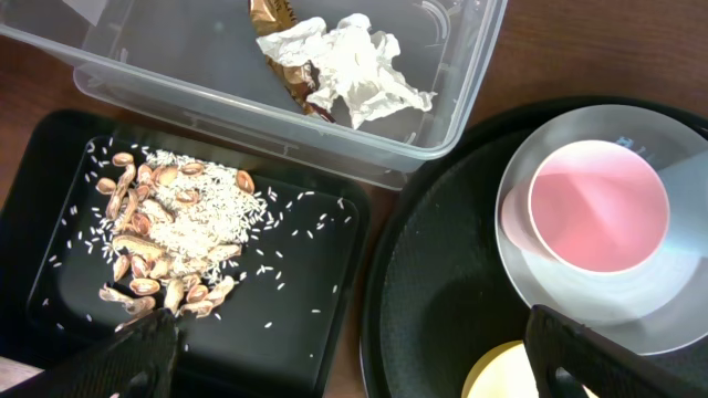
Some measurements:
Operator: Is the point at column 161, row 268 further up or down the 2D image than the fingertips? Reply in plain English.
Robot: In the 2D image, the point at column 161, row 268 appears further up.
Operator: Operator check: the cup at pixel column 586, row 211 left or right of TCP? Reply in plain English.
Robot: The side of the gripper that the cup at pixel column 586, row 211 is on is the right.
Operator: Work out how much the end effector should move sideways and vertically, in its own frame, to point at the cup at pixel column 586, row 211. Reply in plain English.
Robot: To line the gripper up with the cup at pixel column 586, row 211 in its own frame, it should move 165 mm to the right and 47 mm down.
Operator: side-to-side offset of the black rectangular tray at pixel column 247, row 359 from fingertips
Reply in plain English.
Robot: Centering the tool tip on the black rectangular tray at pixel column 247, row 359 calls for a sideways translation of 84 mm to the left.
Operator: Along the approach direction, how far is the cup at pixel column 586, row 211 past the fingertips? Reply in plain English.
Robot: Along where the gripper points, the separation between its tips and the cup at pixel column 586, row 211 is 153 mm.
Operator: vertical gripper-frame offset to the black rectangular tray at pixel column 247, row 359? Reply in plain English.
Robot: Relative to where the jaws point in the wrist view, the black rectangular tray at pixel column 247, row 359 is 164 mm down.
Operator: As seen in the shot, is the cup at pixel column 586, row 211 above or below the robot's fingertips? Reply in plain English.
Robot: The cup at pixel column 586, row 211 appears above the robot's fingertips in the shot.
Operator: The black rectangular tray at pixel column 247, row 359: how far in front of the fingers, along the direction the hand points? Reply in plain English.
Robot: The along-axis distance from the fingertips to the black rectangular tray at pixel column 247, row 359 works out to 125 mm.
